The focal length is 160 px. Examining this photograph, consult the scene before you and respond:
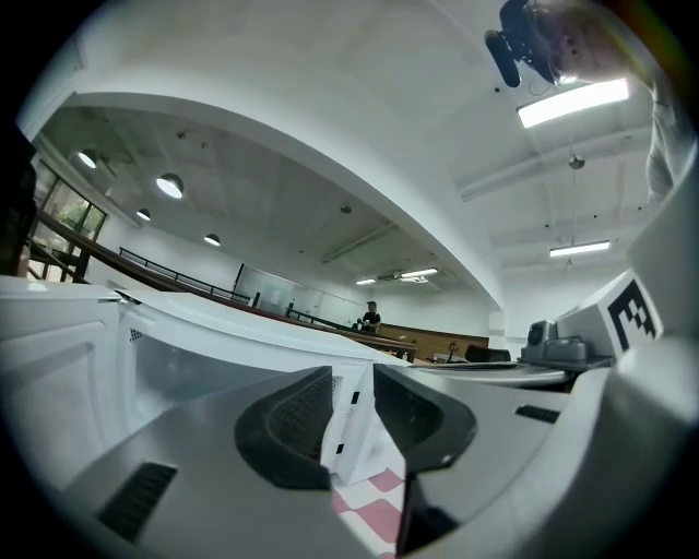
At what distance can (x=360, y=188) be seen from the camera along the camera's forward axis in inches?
50.75

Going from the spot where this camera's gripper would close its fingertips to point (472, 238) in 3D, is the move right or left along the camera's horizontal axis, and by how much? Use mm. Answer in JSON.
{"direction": "right", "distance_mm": 2015}

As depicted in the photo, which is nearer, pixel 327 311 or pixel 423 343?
pixel 423 343

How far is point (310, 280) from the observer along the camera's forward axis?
584.2 centimetres

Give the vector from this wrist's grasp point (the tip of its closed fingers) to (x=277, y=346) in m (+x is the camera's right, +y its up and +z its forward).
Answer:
(-0.093, -0.020, 0.066)

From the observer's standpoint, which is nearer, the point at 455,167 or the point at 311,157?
the point at 311,157

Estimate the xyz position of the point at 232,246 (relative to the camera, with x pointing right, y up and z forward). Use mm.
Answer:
(-3887, 1216, 4631)

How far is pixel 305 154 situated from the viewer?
40.99 inches

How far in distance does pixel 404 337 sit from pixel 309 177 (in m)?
5.419

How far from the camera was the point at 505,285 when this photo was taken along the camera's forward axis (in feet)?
11.231

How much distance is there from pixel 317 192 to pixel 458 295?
15.701ft

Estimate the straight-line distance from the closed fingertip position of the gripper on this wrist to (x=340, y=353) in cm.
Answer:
13.3

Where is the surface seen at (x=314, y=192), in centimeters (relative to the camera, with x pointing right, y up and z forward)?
(-77.3, 187.6, 311.0)

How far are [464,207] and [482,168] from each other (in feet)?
2.300

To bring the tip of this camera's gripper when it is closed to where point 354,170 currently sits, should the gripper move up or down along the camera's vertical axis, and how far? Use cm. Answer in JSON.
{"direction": "up", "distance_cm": 95.8}

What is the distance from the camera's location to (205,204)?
151.32 inches

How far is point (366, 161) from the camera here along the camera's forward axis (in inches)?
49.96

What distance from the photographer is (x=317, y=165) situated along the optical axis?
113.0 centimetres

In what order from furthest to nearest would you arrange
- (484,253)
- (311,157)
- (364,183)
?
(484,253)
(364,183)
(311,157)

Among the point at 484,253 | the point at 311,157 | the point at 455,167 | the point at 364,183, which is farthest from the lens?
the point at 484,253

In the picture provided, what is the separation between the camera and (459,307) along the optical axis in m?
4.412

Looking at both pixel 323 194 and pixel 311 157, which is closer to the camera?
pixel 311 157

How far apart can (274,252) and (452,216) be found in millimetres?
5200

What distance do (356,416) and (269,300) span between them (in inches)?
230.75

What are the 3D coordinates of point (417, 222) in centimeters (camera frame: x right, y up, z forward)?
(65.9, 61.2, 152.4)

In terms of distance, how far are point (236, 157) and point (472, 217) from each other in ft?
15.004

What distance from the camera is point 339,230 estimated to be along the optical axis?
4.241 metres
